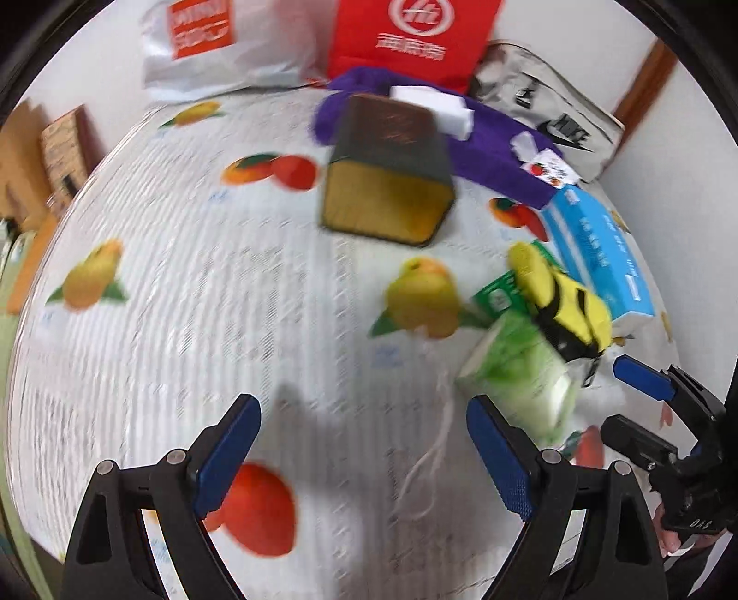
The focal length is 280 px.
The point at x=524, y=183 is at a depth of 246 millimetres.
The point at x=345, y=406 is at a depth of 142 millimetres.
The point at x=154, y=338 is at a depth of 132 millimetres.
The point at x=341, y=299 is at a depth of 168 millimetres.
